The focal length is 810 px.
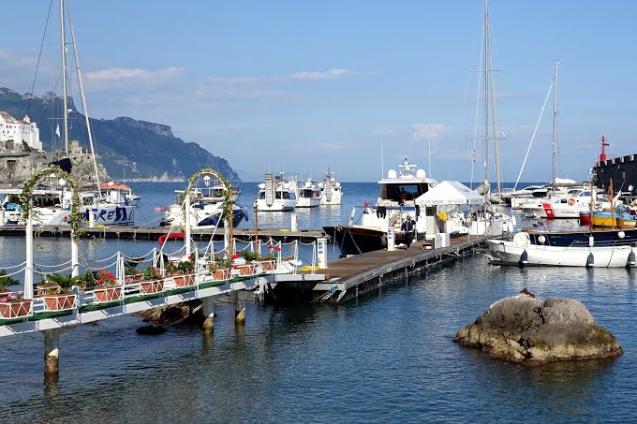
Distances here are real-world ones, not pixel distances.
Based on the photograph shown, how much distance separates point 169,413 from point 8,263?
41953 millimetres

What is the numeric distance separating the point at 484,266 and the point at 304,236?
76.6ft

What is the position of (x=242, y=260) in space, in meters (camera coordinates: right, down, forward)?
(-3.10, 1.98, 32.77)

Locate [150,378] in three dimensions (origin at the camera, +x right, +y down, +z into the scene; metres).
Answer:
(-4.96, 4.92, 23.86)

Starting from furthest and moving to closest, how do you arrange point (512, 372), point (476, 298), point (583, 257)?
1. point (583, 257)
2. point (476, 298)
3. point (512, 372)

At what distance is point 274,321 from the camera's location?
33083 mm

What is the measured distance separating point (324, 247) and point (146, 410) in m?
20.3

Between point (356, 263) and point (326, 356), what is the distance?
17.6 metres

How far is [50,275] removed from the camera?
23642 mm

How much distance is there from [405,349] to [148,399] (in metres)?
9.88

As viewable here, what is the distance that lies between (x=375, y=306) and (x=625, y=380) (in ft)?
47.9

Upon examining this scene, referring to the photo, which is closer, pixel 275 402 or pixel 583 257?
pixel 275 402

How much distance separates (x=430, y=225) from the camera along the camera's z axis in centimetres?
5916

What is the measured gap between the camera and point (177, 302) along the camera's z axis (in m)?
28.0

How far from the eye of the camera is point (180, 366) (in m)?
25.4

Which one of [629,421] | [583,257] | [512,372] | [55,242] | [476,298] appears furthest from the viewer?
[55,242]

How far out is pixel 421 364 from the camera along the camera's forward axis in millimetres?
25837

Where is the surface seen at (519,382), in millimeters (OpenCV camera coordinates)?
(5813, 4936, 23620)

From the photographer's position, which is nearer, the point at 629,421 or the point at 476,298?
the point at 629,421

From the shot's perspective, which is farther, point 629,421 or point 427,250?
point 427,250

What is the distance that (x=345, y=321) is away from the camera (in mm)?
33450

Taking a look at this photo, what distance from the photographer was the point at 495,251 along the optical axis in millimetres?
53118

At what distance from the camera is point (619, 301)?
38.8 metres
